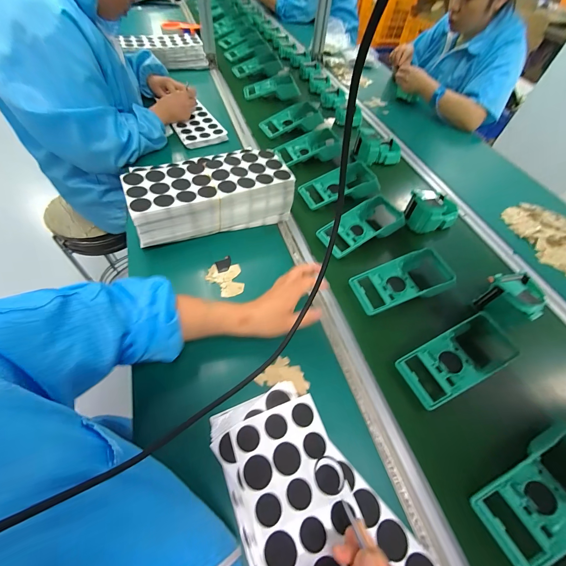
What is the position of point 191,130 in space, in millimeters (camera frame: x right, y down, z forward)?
(-253, -425, 755)

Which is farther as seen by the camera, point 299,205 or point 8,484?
point 299,205

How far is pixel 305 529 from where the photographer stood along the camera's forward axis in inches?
11.72

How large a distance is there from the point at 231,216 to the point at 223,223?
20mm

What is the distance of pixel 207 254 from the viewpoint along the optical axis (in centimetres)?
54.8

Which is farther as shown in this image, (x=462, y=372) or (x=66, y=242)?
(x=66, y=242)

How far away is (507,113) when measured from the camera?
131.5 cm

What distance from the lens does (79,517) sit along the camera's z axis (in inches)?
7.16

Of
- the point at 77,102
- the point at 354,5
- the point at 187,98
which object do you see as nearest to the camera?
the point at 77,102

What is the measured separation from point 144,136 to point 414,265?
69.8 centimetres

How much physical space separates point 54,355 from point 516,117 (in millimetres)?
2555

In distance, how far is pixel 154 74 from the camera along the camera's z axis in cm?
82.9

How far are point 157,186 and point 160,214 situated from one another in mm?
70

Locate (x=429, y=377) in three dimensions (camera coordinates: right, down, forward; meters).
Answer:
(0.233, 0.151, 0.432)

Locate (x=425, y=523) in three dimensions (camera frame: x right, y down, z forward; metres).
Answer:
(0.172, 0.289, 0.326)

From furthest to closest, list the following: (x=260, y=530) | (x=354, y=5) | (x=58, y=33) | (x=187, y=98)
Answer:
(x=354, y=5), (x=187, y=98), (x=58, y=33), (x=260, y=530)

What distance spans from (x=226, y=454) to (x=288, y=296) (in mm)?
215

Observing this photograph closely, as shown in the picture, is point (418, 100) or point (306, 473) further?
point (418, 100)

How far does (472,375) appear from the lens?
419mm

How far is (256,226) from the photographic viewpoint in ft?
1.899

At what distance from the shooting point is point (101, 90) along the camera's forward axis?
1.857ft

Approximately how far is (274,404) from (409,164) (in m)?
0.745

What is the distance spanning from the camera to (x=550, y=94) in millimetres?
1682
